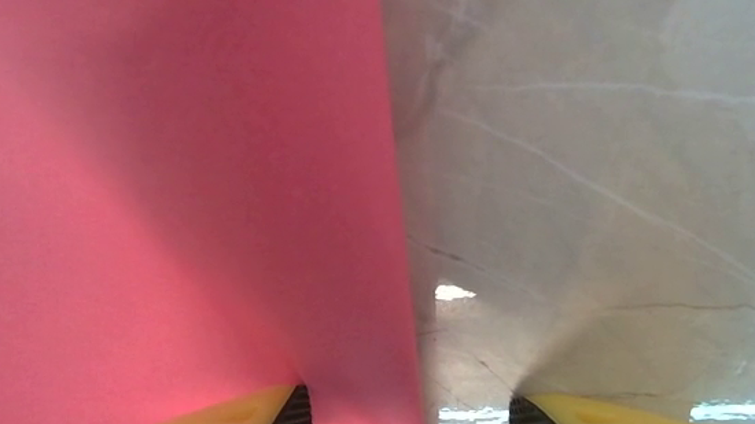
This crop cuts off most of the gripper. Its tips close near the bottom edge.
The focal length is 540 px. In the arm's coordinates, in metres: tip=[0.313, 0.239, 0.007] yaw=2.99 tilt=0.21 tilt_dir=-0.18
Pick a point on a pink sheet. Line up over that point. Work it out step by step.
Pink sheet: pixel (191, 233)
Going straight down, the gripper lands at: (418, 411)
Offset right in the image ≈ -0.033 m
Offset up in the image ≈ 0.033 m
Image right, in the arm's axes = (cos(yaw), sin(yaw)) = (cos(2.99), sin(2.99)) = (-0.989, 0.151)
Image up, in the arm's axes = (-sin(yaw), cos(yaw)) = (-0.151, -0.989)
Move = offset right × image right + offset up × image up = -0.033 × (-0.989, 0.151) + 0.033 × (-0.151, -0.989) = (0.028, -0.038) m
Target = tip + move = (0.313, 0.239) + (0.028, -0.038) = (0.341, 0.201) m
Distance to move = √(0.028² + (-0.038)²) = 0.047 m
Lined up already (within 0.02 m)? 0.047 ≥ 0.02, so no
